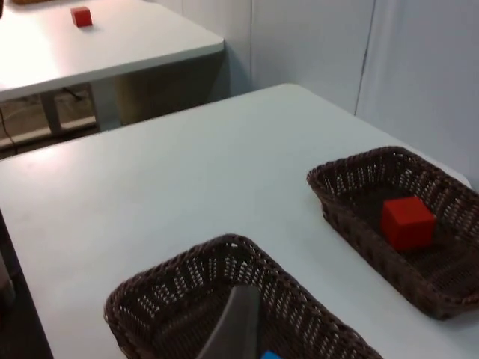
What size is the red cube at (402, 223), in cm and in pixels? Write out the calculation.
Actual size: about 7.1 cm
Edge pixels: (381, 227), (435, 219)
Apparent size = sqrt((435 - 381)^2 + (227 - 219)^2) = 55 px
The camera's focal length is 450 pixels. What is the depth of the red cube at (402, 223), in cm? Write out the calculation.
Distance from the camera = focal length * actual size / apparent size = 450 * 7.1 / 55 = 58.1 cm
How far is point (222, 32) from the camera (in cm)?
135.3
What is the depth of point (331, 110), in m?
0.988
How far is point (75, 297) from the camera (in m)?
0.568
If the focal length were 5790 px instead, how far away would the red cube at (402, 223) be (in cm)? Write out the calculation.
Distance from the camera = focal length * actual size / apparent size = 5790 * 7.1 / 55 = 747.4 cm
